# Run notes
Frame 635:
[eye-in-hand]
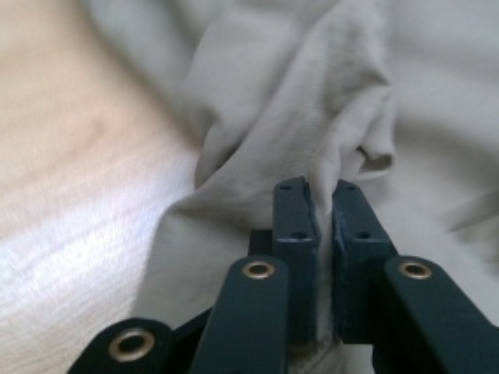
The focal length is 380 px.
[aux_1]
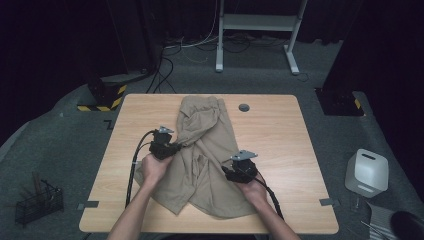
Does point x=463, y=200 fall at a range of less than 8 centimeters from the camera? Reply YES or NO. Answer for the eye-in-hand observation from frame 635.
NO
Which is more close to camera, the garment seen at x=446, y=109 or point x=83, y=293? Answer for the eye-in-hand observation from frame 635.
point x=83, y=293
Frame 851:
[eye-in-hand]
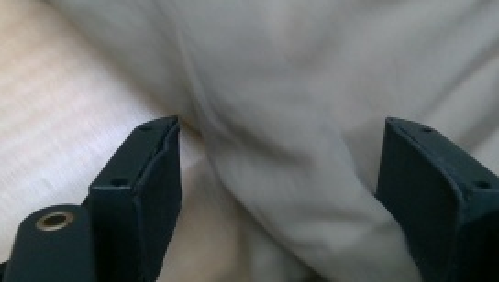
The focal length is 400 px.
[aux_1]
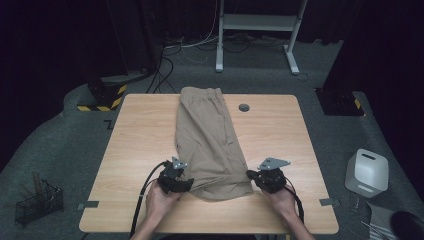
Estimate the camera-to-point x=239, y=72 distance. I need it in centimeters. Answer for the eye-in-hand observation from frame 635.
16 centimeters
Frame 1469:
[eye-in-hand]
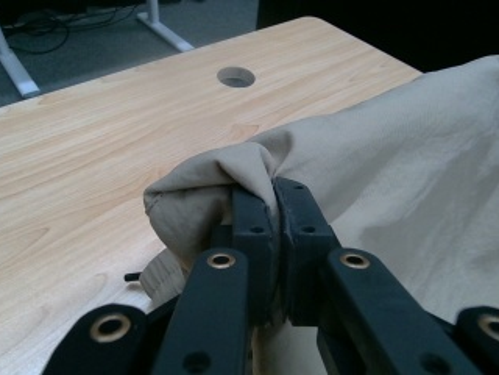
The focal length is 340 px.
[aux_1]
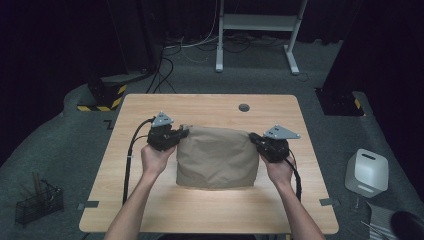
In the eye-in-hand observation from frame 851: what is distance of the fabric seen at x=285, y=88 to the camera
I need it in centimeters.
10 centimeters
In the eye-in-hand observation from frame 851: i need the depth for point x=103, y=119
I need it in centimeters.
12 centimeters
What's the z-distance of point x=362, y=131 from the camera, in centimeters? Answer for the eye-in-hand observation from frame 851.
11 centimeters
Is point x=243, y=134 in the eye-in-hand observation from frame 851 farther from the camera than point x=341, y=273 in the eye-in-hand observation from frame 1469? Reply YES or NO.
YES
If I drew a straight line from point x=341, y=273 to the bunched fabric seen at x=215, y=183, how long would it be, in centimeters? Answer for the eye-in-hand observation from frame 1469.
5 centimeters
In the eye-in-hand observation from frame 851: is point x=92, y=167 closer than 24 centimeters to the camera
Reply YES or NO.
YES
